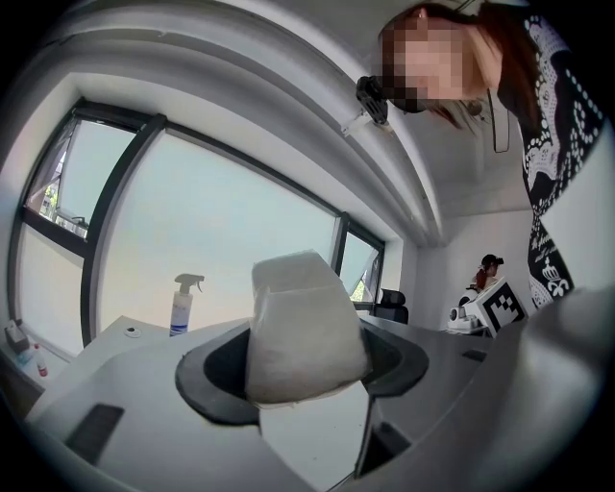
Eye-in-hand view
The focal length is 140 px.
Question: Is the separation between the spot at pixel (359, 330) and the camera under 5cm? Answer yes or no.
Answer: No

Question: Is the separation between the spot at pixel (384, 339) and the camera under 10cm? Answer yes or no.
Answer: Yes

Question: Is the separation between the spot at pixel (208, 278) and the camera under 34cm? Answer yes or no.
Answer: No

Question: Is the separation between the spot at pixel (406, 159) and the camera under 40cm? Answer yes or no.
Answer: No

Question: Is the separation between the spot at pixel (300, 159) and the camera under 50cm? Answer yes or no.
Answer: No

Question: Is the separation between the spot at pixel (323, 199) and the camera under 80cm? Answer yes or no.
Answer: No

